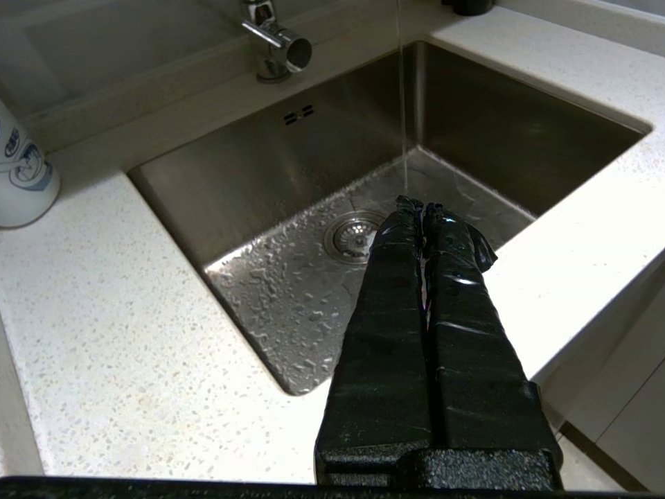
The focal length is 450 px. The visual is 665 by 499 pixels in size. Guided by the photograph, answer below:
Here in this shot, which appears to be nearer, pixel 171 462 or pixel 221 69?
pixel 171 462

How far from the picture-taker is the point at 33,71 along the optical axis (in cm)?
56.3

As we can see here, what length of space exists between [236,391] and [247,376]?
0.044 feet

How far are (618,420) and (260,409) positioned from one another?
2.662 feet

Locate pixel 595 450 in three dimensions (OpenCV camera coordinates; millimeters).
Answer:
(595, 457, 956)

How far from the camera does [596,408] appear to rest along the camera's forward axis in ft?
2.807

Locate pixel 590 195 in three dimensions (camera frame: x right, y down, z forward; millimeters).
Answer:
(254, -54, 422)

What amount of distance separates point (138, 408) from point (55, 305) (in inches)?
5.91

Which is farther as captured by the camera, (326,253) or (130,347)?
(326,253)

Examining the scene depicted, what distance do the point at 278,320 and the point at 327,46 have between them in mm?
430

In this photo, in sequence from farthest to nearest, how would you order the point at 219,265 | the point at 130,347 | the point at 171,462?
the point at 219,265 → the point at 130,347 → the point at 171,462

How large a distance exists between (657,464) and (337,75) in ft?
2.995

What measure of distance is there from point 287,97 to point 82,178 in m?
0.280

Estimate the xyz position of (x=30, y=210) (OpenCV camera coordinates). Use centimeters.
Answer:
(-31.4, -4.1, 50.0)

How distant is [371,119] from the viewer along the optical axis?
0.763m

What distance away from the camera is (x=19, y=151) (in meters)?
0.481

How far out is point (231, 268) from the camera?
700mm

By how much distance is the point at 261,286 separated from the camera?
2.209ft

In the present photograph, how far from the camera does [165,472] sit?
306mm

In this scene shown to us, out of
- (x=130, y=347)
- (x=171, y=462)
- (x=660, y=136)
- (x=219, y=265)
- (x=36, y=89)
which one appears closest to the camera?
(x=171, y=462)

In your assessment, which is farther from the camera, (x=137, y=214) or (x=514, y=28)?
(x=514, y=28)

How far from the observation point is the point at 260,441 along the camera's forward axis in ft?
1.016

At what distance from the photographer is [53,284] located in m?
0.442
